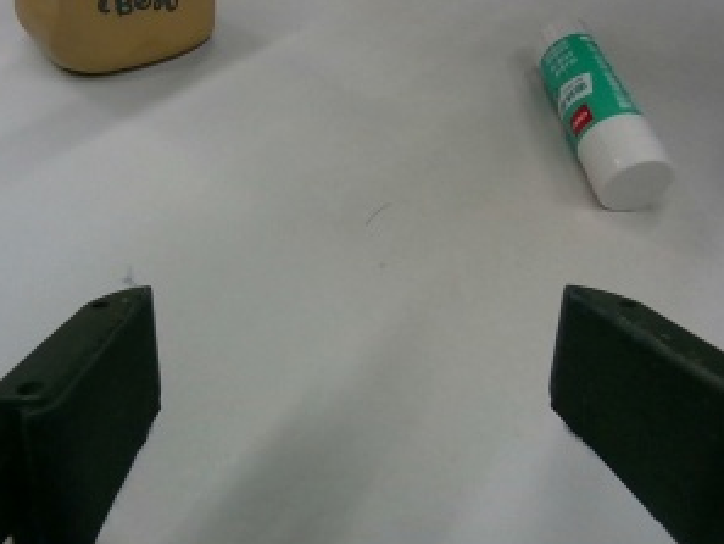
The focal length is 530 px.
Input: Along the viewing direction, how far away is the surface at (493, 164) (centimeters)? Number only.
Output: 22.0
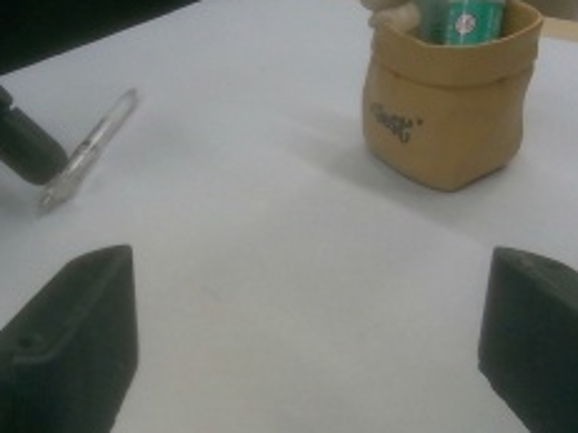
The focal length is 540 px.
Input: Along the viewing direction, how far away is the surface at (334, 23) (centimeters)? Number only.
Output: 49.4
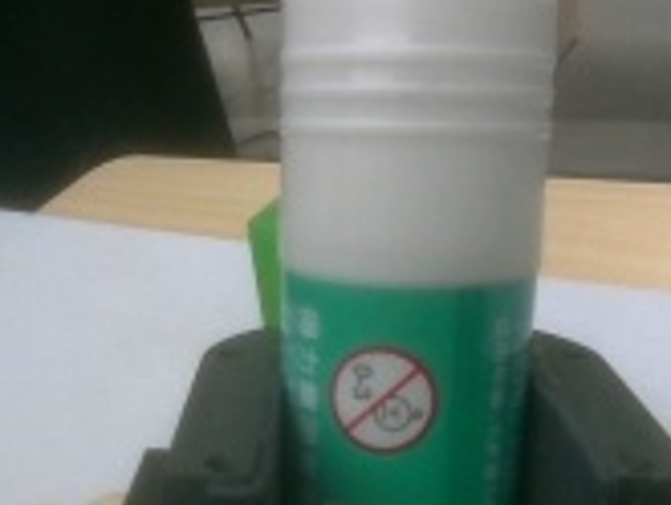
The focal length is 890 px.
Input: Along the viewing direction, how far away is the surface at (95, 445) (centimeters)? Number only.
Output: 28.8
